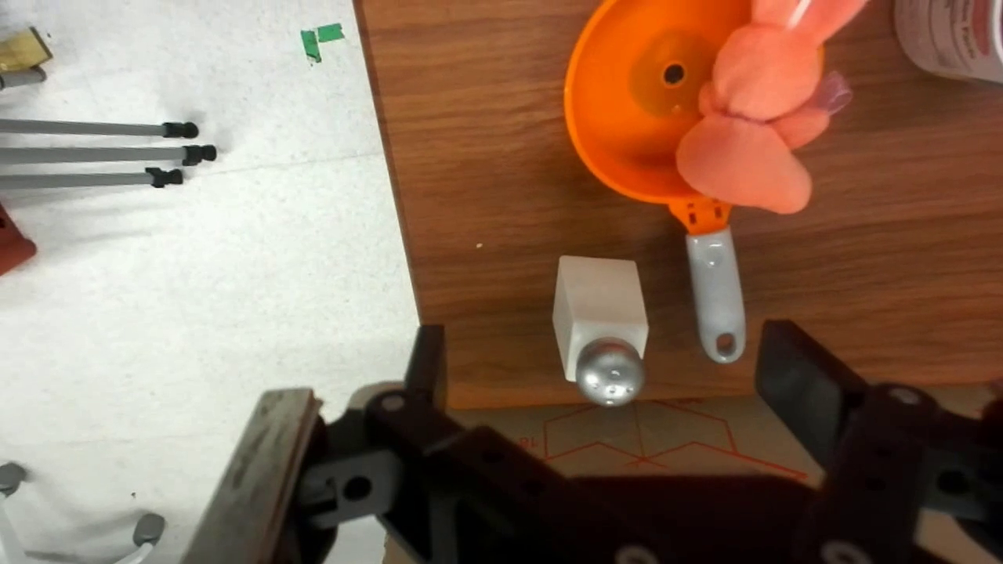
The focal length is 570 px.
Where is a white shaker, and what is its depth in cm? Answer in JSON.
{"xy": [602, 294], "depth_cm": 24.1}
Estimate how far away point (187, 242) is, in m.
1.109
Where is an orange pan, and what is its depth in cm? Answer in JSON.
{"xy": [606, 124], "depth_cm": 23.3}
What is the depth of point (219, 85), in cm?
97.6
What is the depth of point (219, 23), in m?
0.934
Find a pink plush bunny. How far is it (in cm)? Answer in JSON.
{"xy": [759, 78], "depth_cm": 19.3}
